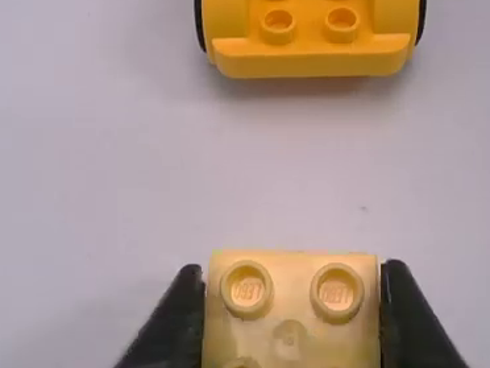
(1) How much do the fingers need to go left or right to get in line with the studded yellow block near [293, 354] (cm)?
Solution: I'd say 0.2 centimetres right.
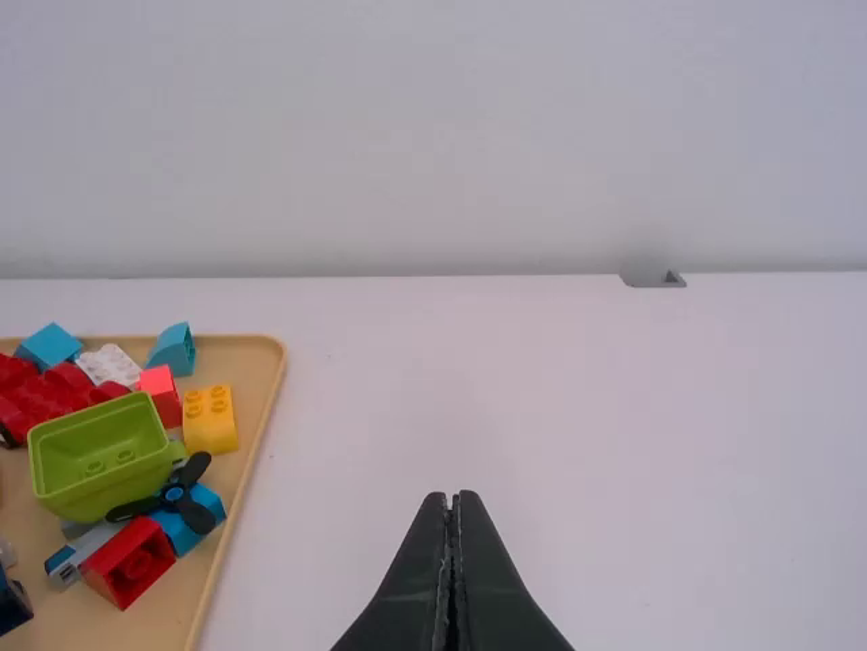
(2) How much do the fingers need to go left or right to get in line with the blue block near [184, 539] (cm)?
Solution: I'd say 14.1 centimetres left.
